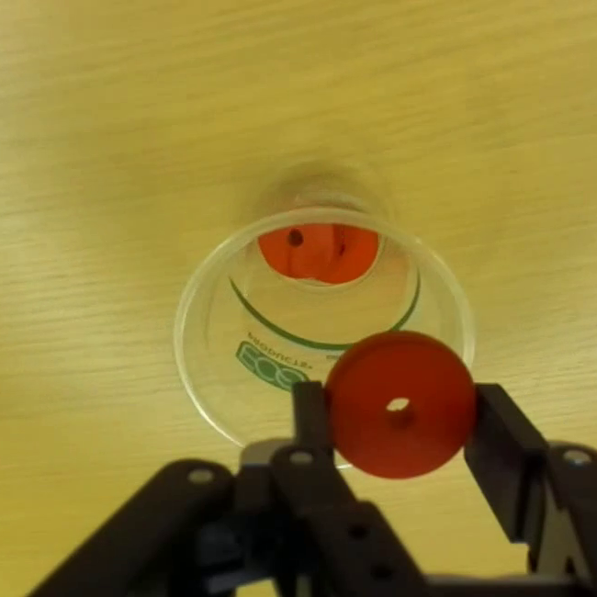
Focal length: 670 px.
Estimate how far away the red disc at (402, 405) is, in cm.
16.9
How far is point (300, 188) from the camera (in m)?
0.30
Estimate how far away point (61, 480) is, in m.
0.39
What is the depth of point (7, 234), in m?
0.32
